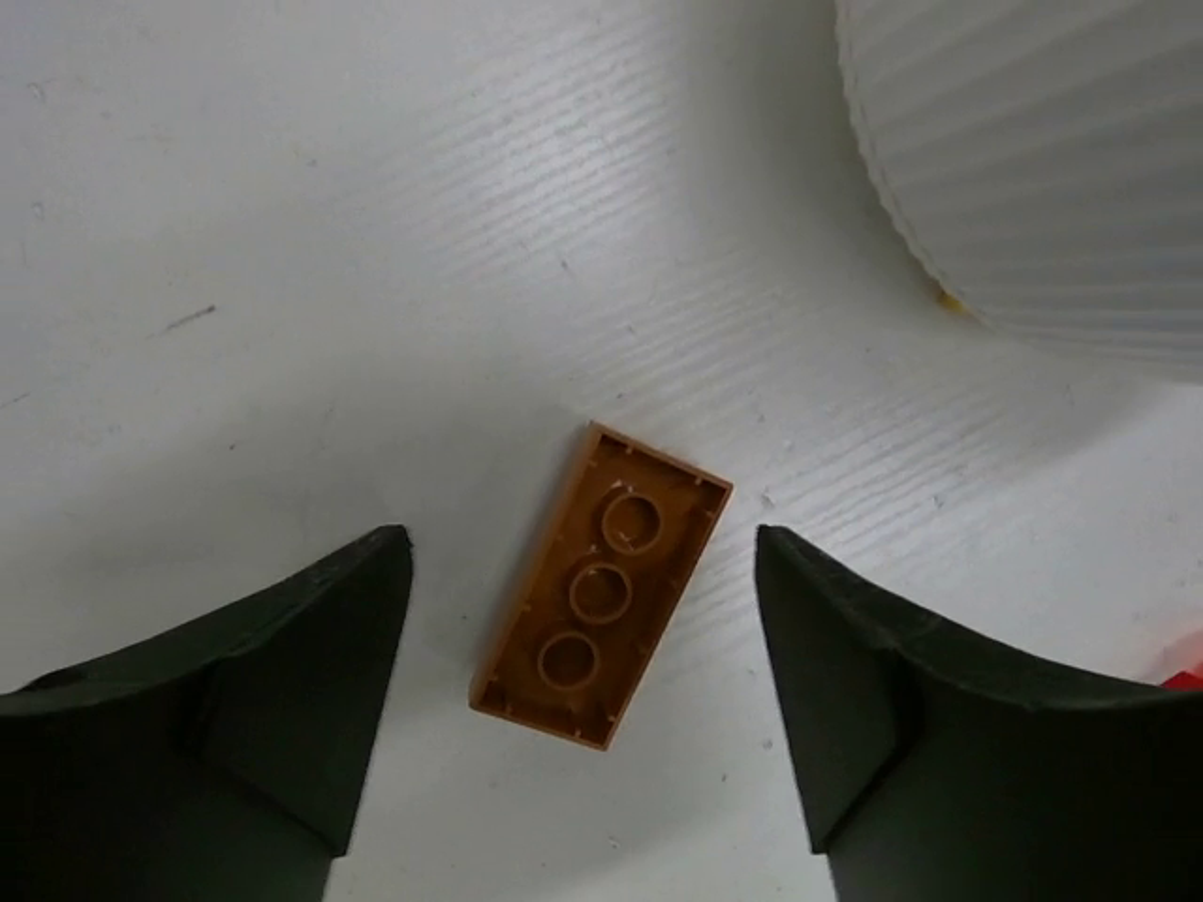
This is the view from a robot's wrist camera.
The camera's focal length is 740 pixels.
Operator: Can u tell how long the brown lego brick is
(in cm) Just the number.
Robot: 6.6
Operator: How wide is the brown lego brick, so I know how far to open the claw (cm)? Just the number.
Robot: 3.3
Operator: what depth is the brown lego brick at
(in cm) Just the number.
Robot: 15.9
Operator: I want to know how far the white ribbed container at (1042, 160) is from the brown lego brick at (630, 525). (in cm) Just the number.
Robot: 9.8
